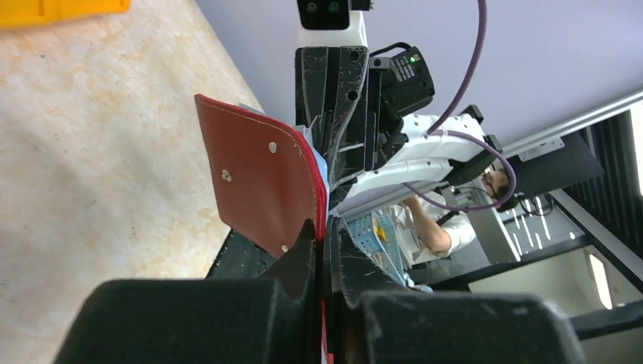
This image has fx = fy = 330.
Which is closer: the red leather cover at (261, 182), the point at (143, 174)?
The closer one is the red leather cover at (261, 182).

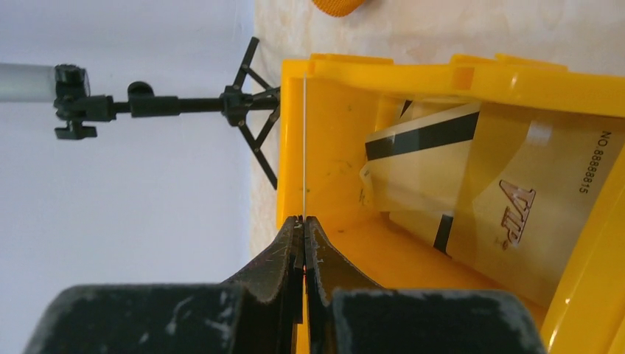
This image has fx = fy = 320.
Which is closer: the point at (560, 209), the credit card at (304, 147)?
The closer one is the point at (560, 209).

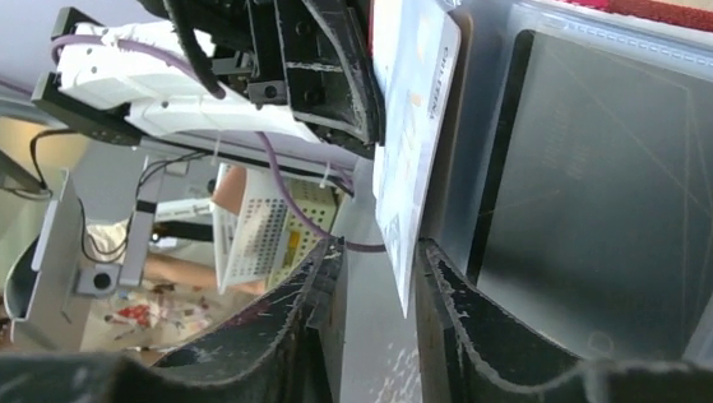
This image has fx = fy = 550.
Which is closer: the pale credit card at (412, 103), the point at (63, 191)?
The closer one is the pale credit card at (412, 103).

